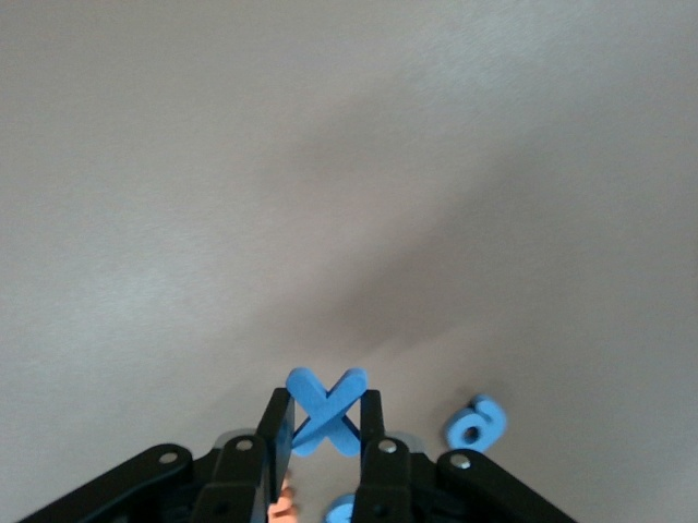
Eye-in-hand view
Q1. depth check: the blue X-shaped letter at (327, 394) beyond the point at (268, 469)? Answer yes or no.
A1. Yes

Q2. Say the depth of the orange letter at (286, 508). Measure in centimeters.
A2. 22.6 centimeters

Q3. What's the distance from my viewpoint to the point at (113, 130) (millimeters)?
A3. 202 millimeters

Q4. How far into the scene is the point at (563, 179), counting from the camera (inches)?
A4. 8.7 inches

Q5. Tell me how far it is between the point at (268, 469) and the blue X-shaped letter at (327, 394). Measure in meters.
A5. 0.039 meters

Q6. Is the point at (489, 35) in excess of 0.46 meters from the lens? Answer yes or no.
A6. No

